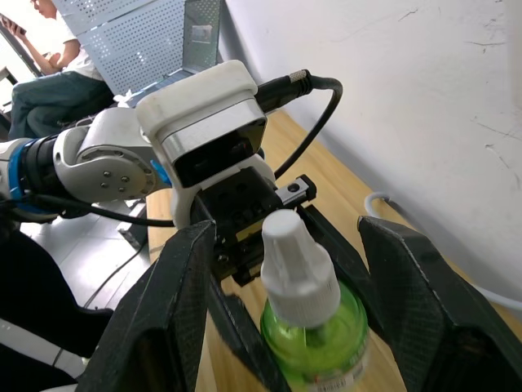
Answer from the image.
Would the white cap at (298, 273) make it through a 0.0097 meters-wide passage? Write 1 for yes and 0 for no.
0
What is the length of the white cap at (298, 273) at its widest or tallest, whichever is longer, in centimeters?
I'd say 4.2 centimeters.
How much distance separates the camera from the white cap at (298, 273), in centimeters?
Looks like 9.9 centimeters.
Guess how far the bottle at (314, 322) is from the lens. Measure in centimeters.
Roughly 10.7 centimeters.
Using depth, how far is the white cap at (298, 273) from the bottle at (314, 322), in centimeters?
2.1 centimeters or so.
